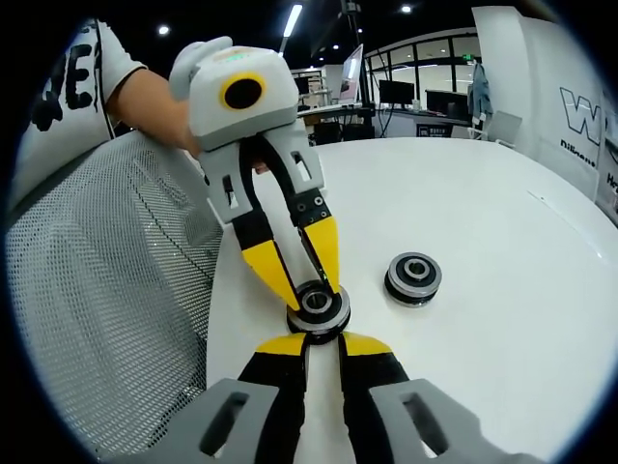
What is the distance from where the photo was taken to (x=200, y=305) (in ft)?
0.584

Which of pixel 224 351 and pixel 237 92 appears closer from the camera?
pixel 237 92

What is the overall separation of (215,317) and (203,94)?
0.522 feet

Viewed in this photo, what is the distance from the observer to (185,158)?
242 millimetres

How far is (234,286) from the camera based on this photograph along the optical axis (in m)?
0.170

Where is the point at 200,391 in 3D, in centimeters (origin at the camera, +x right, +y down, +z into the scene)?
(-10.3, 13.3, 11.6)

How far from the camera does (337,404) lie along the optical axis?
8.7 centimetres

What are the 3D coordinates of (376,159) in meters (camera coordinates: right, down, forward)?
(0.125, -0.171, 0.412)

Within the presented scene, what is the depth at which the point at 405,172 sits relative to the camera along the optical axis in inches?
13.28

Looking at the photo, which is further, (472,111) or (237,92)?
(472,111)

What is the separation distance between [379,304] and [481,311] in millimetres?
86

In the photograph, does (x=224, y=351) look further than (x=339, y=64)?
No

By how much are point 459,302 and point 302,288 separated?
0.400ft

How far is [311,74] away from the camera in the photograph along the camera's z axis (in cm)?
366.9

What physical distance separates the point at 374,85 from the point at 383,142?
152.11 inches

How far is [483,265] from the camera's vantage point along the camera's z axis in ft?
0.484

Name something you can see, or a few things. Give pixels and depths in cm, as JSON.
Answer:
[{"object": "wheel", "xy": [319, 306], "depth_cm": 12.6}]

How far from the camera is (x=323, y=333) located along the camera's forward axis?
0.116 metres
